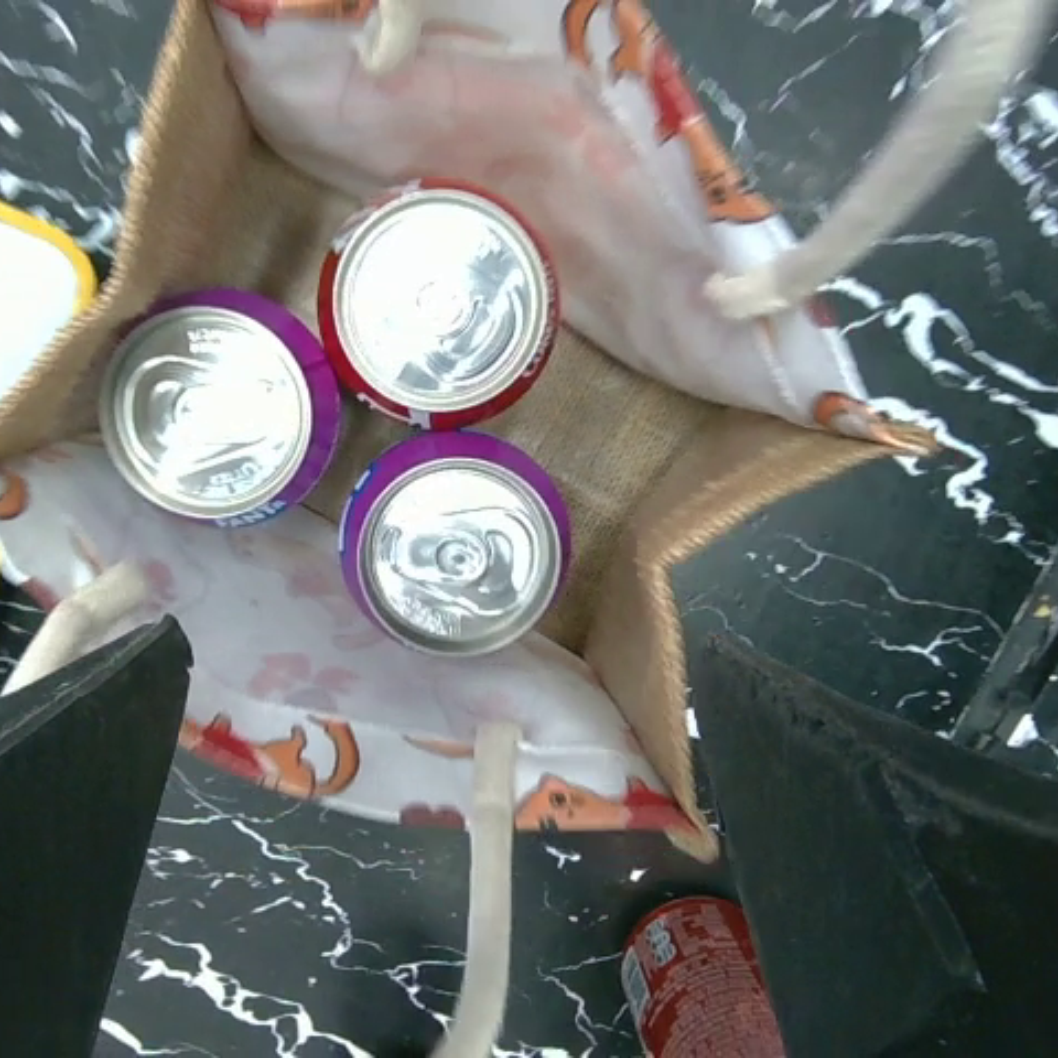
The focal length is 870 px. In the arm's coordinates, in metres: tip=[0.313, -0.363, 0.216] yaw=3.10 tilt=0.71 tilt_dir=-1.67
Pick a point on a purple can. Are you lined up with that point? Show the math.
Purple can: pixel (452, 530)
Going straight down, the gripper lands at: (423, 554)
Error right in the picture ≈ 0.009 m
Error up in the picture ≈ 0.007 m
Picture right, in the arm's axes = (cos(yaw), sin(yaw)) = (cos(3.10), sin(3.10)) = (-0.999, 0.042)
Picture up, in the arm's axes = (-sin(yaw), cos(yaw)) = (-0.042, -0.999)
Move = error right · picture right + error up · picture up = 0.009 · (-0.999, 0.042) + 0.007 · (-0.042, -0.999) = (-0.009, -0.007) m
New position = tip + move = (0.313, -0.363) + (-0.009, -0.007) = (0.304, -0.370) m
Length of the move = √((-0.009)² + (-0.007)²) = 0.011 m
Lined up (within 0.02 m)? 0.011 < 0.02, so yes
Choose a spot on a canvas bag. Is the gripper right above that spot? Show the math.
Canvas bag: pixel (532, 737)
Going straight down, the gripper lands at: (423, 554)
Error right in the picture ≈ 0.030 m
Error up in the picture ≈ -0.048 m
Picture right, in the arm's axes = (cos(yaw), sin(yaw)) = (cos(3.10), sin(3.10)) = (-0.999, 0.042)
Picture up, in the arm's axes = (-sin(yaw), cos(yaw)) = (-0.042, -0.999)
Move = error right · picture right + error up · picture up = 0.030 · (-0.999, 0.042) + (-0.048) · (-0.042, -0.999) = (-0.028, 0.049) m
New position = tip + move = (0.313, -0.363) + (-0.028, 0.049) = (0.285, -0.314) m
Length of the move = √((-0.028)² + 0.049²) = 0.056 m
Lined up (within 0.02 m)? 0.056 ≥ 0.02, so no
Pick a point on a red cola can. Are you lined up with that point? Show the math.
Red cola can: pixel (693, 981)
Going straight down, the gripper lands at: (423, 554)
Error right in the picture ≈ 0.104 m
Error up in the picture ≈ -0.176 m
Picture right, in the arm's axes = (cos(yaw), sin(yaw)) = (cos(3.10), sin(3.10)) = (-0.999, 0.042)
Picture up, in the arm's axes = (-sin(yaw), cos(yaw)) = (-0.042, -0.999)
Move = error right · picture right + error up · picture up = 0.104 · (-0.999, 0.042) + (-0.176) · (-0.042, -0.999) = (-0.097, 0.180) m
New position = tip + move = (0.313, -0.363) + (-0.097, 0.180) = (0.216, -0.183) m
Length of the move = √((-0.097)² + 0.180²) = 0.204 m
Lined up (within 0.02 m)? 0.204 ≥ 0.02, so no
